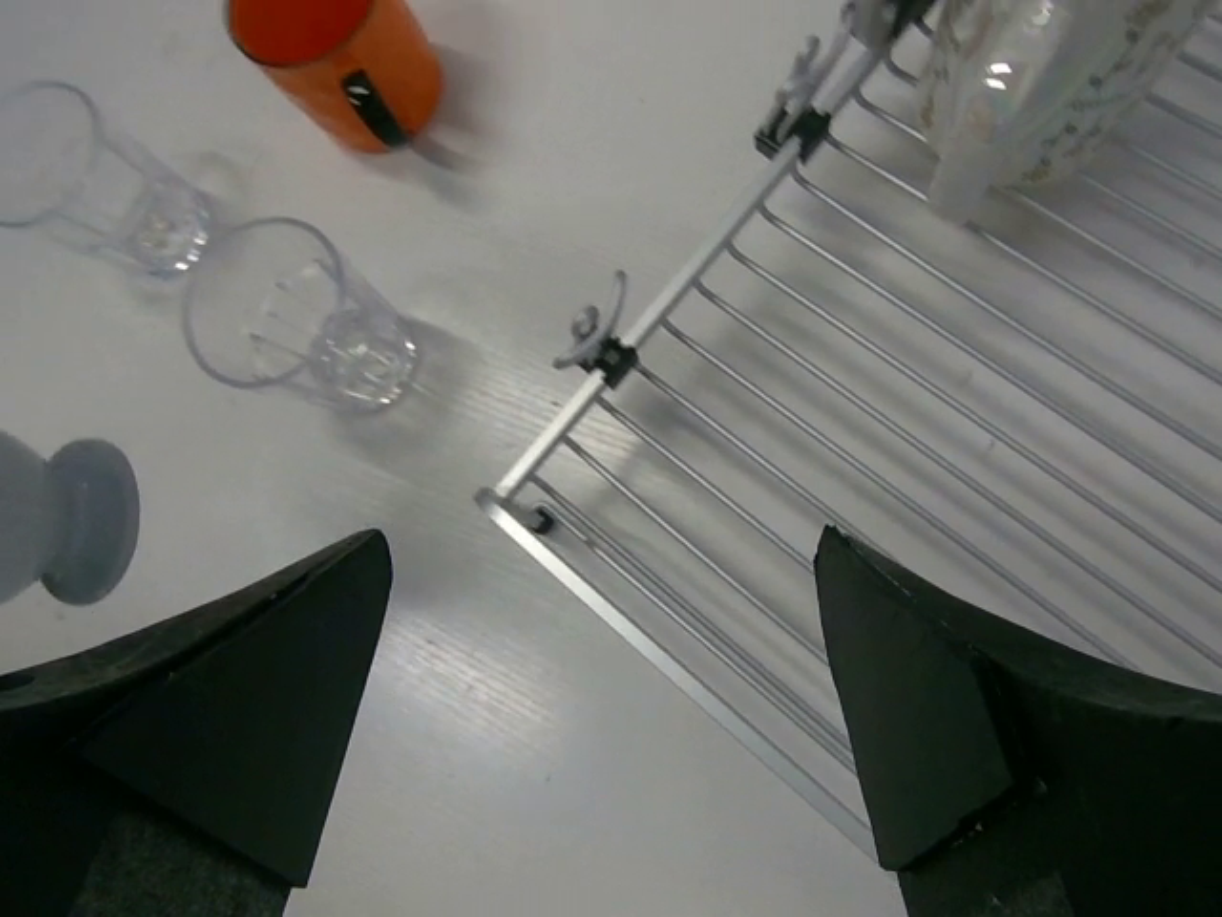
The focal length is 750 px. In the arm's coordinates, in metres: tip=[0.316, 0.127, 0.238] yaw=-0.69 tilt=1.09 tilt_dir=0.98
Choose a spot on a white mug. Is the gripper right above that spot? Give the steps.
White mug: pixel (1028, 81)
Going straight down, the gripper lands at: (709, 585)
Gap right in the picture ≈ 0.123 m
Gap up in the picture ≈ 0.159 m
Picture right, in the arm's axes = (cos(yaw), sin(yaw)) = (cos(-0.69), sin(-0.69)) = (0.771, -0.637)
Picture up, in the arm's axes = (-sin(yaw), cos(yaw)) = (0.637, 0.771)
Move = gap right × picture right + gap up × picture up = 0.123 × (0.771, -0.637) + 0.159 × (0.637, 0.771) = (0.196, 0.044) m
Target = tip + move = (0.316, 0.127) + (0.196, 0.044) = (0.512, 0.171) m
Length of the move = √(0.196² + 0.044²) = 0.201 m
Lined up (within 0.02 m)? 0.201 ≥ 0.02, so no
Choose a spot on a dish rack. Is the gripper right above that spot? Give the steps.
Dish rack: pixel (982, 400)
Going straight down, the gripper lands at: (709, 585)
Gap right in the picture ≈ 0.135 m
Gap up in the picture ≈ 0.087 m
Picture right, in the arm's axes = (cos(yaw), sin(yaw)) = (cos(-0.69), sin(-0.69)) = (0.771, -0.637)
Picture up, in the arm's axes = (-sin(yaw), cos(yaw)) = (0.637, 0.771)
Move = gap right × picture right + gap up × picture up = 0.135 × (0.771, -0.637) + 0.087 × (0.637, 0.771) = (0.160, -0.019) m
Target = tip + move = (0.316, 0.127) + (0.160, -0.019) = (0.476, 0.108) m
Length of the move = √(0.160² + (-0.019)²) = 0.161 m
Lined up (within 0.02 m)? 0.161 ≥ 0.02, so no
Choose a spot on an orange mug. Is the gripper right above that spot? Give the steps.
Orange mug: pixel (354, 62)
Going straight down, the gripper lands at: (709, 585)
Gap right in the picture ≈ -0.165 m
Gap up in the picture ≈ 0.258 m
Picture right, in the arm's axes = (cos(yaw), sin(yaw)) = (cos(-0.69), sin(-0.69)) = (0.771, -0.637)
Picture up, in the arm's axes = (-sin(yaw), cos(yaw)) = (0.637, 0.771)
Move = gap right × picture right + gap up × picture up = -0.165 × (0.771, -0.637) + 0.258 × (0.637, 0.771) = (0.037, 0.304) m
Target = tip + move = (0.316, 0.127) + (0.037, 0.304) = (0.353, 0.431) m
Length of the move = √(0.037² + 0.304²) = 0.306 m
Lined up (within 0.02 m)? 0.306 ≥ 0.02, so no
